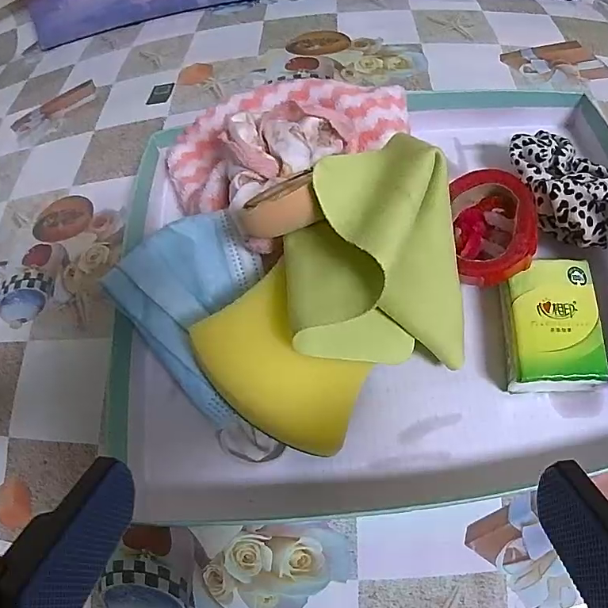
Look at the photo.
Prompt: The creased green cloth at (372, 312) — how wide is it in reality?
Response: 6.4 cm.

Prompt: What's the distance from my viewpoint to the tray at (456, 437)?
Response: 21.3 cm.

Prompt: Between the creased green cloth at (372, 312) and the tray at (456, 437), how far is it?
Response: 8.4 cm.

